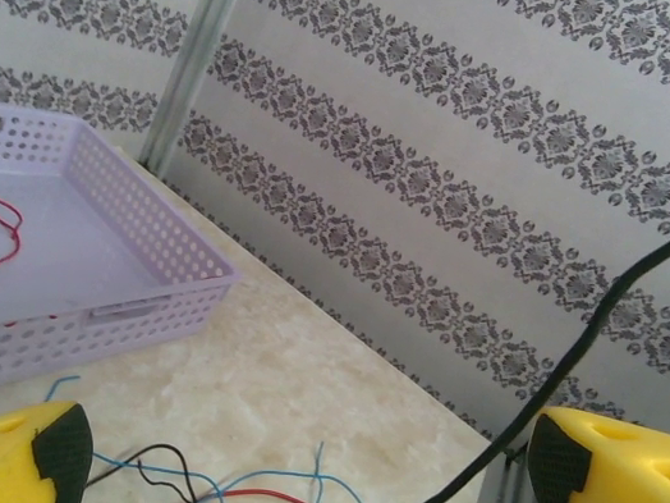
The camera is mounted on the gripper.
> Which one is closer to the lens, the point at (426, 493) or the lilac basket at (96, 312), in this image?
The lilac basket at (96, 312) sits closer.
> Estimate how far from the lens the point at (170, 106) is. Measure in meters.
About 0.816 m.
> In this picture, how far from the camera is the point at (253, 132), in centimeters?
78.5 cm from the camera.
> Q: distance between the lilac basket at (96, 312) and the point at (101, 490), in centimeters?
Somewhere around 12.1 cm.
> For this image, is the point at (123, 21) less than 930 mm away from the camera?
yes
